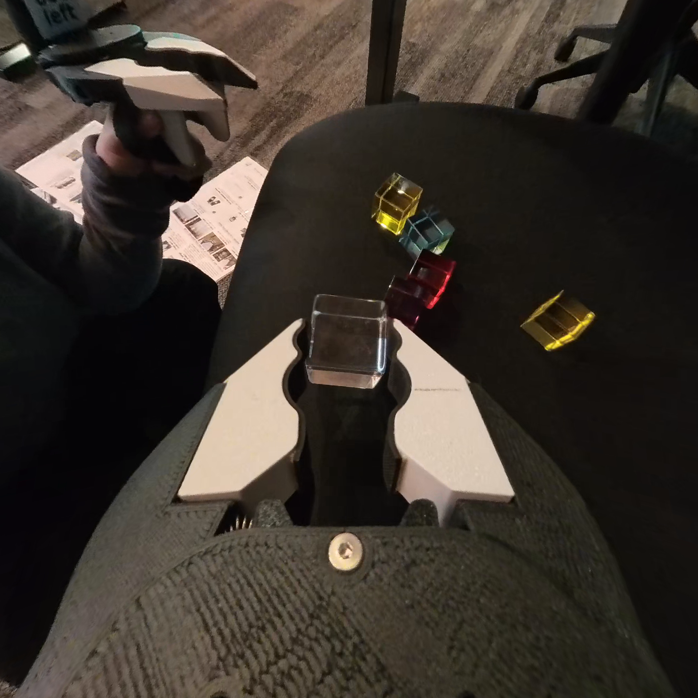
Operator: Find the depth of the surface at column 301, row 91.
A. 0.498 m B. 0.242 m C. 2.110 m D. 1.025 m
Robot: D
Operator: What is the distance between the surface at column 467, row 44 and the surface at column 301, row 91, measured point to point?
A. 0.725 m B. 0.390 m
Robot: A
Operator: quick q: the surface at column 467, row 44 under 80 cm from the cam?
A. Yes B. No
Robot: B
